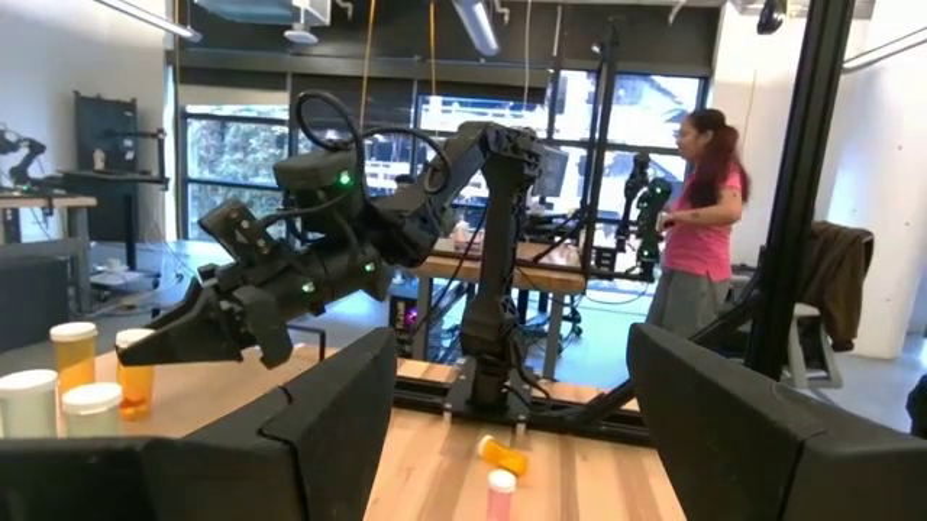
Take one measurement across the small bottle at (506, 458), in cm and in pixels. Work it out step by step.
Actual size ~ 6.7 cm
Endpoints: (479, 443), (526, 469)
Apparent size = sqrt((526 - 479)**2 + (469 - 443)**2) = 54 px
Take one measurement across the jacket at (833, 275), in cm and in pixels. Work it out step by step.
Actual size ~ 48.5 cm
Endpoints: (824, 328), (842, 227)
Apparent size = sqrt((842 - 824)**2 + (328 - 227)**2) = 103 px
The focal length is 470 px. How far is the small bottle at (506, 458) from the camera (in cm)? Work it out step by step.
Distance from the camera = focal length * actual size / apparent size = 470 * 6.7 / 54 = 58.3 cm
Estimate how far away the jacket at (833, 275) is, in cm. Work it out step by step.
Distance from the camera = focal length * actual size / apparent size = 470 * 48.5 / 103 = 221.3 cm
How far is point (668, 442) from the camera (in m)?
0.089
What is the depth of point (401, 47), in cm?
422.9
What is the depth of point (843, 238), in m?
2.159
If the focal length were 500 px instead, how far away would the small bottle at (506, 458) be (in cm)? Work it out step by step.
Distance from the camera = focal length * actual size / apparent size = 500 * 6.7 / 54 = 62.0 cm
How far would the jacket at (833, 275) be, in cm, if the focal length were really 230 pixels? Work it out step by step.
Distance from the camera = focal length * actual size / apparent size = 230 * 48.5 / 103 = 108.3 cm
